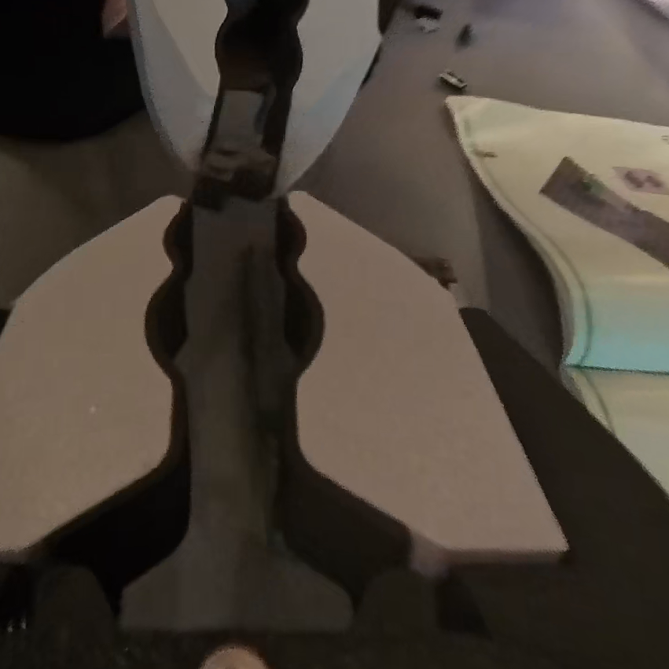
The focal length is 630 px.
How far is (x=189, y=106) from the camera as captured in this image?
0.143 meters

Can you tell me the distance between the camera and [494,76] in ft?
1.378

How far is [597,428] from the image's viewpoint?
0.277 ft

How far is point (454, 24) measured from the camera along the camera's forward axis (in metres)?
0.451

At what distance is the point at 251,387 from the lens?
240 millimetres

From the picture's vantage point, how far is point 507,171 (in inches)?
14.15

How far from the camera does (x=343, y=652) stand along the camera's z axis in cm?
5.7

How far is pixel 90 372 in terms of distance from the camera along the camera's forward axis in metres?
0.081
